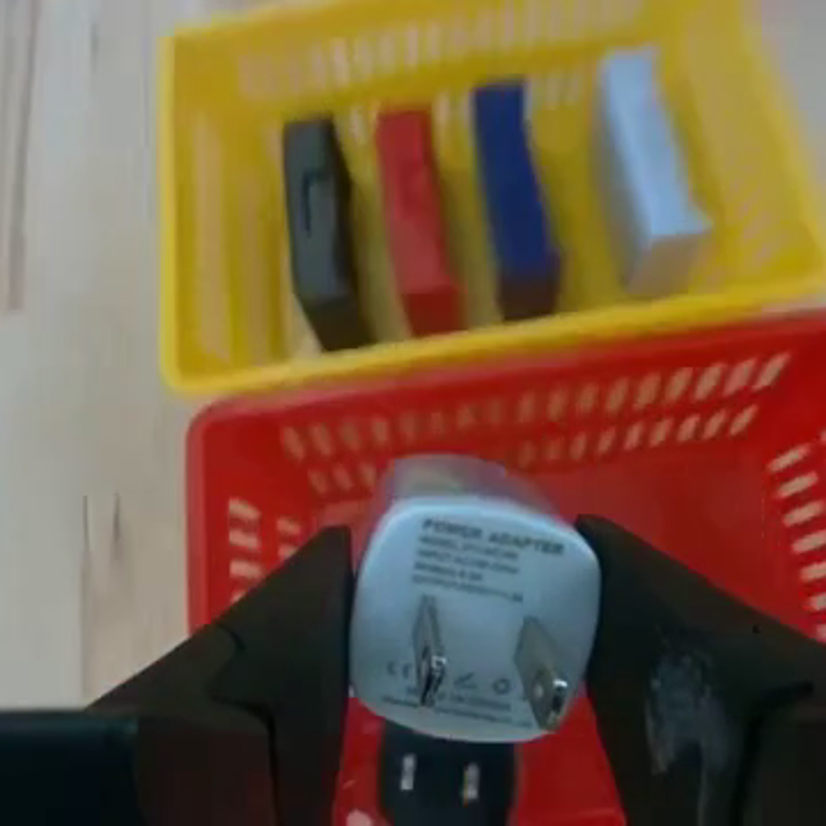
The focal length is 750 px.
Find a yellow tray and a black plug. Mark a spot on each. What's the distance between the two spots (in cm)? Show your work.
Yellow tray: pixel (281, 65), depth ≈ 21.4 cm
Black plug: pixel (448, 778), depth ≈ 14.8 cm
Gap across the image ≈ 18.0 cm
Depth gap = 21.4 - 14.8 = 6.6 cm
Distance = sqrt(gap across the image^2 + depth gap^2) = sqrt(18.0^2 + 6.6^2) = 19.2 cm
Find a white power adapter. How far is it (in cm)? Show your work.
Pixel: (473, 627)
Edge pixels: (359, 578), (595, 625)
Size in pixels = sqrt((595 - 359)^2 + (625 - 578)^2) = 241 px
Actual size ≈ 2.9 cm
Depth = focal length * actual size / size in pixels = 750 * 2.9 / 241 = 9.0 cm
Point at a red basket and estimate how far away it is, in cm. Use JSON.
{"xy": [733, 437], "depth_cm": 19.8}
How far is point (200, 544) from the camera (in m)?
0.155
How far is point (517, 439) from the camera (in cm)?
19.1
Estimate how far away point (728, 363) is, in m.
0.166
